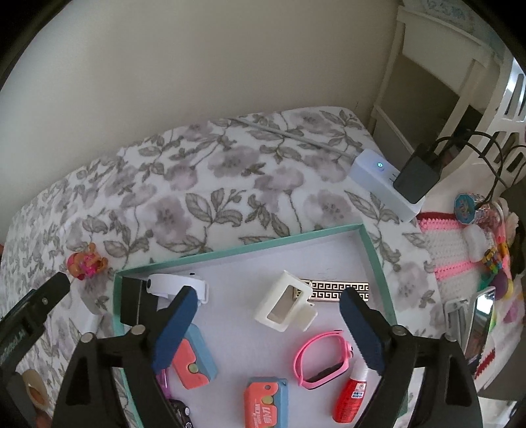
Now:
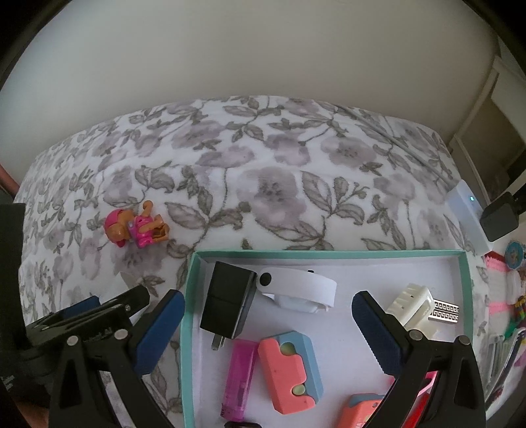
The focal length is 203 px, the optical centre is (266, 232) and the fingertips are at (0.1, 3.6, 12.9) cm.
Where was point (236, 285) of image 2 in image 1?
[133, 291]
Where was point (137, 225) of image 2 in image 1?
[85, 262]
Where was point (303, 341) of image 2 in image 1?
[187, 328]
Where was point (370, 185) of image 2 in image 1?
[248, 188]
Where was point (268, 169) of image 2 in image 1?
[161, 200]
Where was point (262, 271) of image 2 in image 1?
[148, 278]
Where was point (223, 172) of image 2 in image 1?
[133, 210]
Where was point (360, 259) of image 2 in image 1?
[233, 255]
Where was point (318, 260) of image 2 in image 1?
[194, 263]
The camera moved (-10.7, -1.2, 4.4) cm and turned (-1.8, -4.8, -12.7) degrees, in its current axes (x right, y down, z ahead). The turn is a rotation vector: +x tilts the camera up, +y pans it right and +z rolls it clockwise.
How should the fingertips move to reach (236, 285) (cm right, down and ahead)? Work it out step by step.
In image 1: (133, 291)
Lens distortion: too large to triangulate
Estimated depth ≈ 13.1 cm
Right of the camera ≈ -2.0 cm
Down from the camera ≈ 3.6 cm
From the fingertips = (right, down, depth) - fingertips = (-2.0, 3.6, 13.1) - (0.1, 3.6, 12.9) = (-2.1, 0.0, 0.2) cm
Between the fingers? maybe
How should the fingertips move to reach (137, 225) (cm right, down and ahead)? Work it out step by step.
In image 1: (85, 262)
Lens distortion: too large to triangulate
Estimated depth ≈ 16.6 cm
Right of the camera ≈ -12.4 cm
Down from the camera ≈ -0.6 cm
From the fingertips = (right, down, depth) - fingertips = (-12.4, -0.6, 16.6) - (0.1, 3.6, 12.9) = (-12.5, -4.2, 3.7) cm
Between the fingers? no
